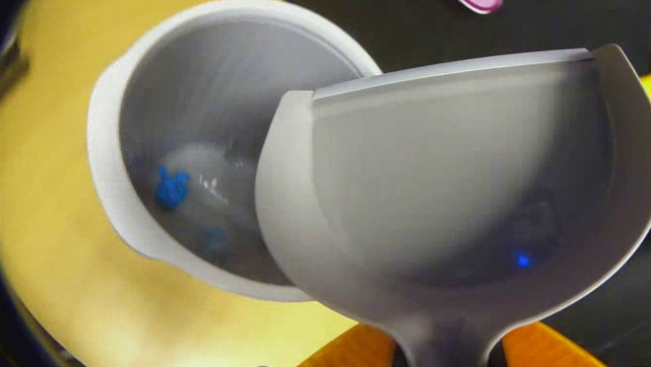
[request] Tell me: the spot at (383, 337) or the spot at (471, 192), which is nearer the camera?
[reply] the spot at (383, 337)
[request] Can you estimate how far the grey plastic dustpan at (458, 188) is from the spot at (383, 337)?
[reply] around 3.4 in
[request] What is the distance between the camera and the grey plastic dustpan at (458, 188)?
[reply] around 5.6 in
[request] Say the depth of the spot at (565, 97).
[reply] around 4.6 in
